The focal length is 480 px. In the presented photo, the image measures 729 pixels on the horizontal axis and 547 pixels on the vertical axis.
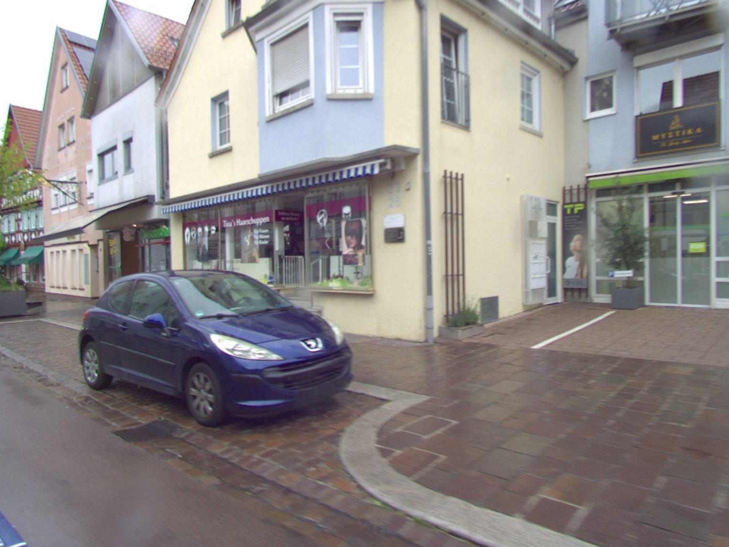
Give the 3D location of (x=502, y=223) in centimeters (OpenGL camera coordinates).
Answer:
(295, 103, -1023)

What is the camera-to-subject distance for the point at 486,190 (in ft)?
32.0

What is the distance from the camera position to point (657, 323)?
895cm

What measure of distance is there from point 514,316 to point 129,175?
45.5ft

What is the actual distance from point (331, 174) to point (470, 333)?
378 cm

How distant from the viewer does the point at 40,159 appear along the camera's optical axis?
26577mm

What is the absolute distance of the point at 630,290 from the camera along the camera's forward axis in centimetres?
1064

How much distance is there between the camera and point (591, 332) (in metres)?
8.42

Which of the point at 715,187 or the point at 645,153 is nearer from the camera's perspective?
the point at 715,187

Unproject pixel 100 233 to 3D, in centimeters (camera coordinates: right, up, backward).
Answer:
(-1151, 169, -2063)

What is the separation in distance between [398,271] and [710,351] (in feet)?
15.3

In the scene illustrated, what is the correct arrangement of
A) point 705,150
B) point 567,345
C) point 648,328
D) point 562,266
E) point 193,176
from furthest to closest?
point 193,176
point 562,266
point 705,150
point 648,328
point 567,345

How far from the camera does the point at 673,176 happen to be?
1065 cm

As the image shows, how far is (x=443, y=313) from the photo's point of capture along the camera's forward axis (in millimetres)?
8655

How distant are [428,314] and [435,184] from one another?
2.24 metres

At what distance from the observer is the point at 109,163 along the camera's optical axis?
19.8 m

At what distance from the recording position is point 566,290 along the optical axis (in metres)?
12.6

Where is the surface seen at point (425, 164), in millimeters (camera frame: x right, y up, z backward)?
(1050, 1830, -8260)

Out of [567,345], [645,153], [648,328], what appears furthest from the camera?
[645,153]

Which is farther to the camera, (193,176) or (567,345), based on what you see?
(193,176)

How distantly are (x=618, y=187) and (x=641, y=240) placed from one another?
4.48ft

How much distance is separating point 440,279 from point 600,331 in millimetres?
2889

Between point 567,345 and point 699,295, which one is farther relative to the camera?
point 699,295
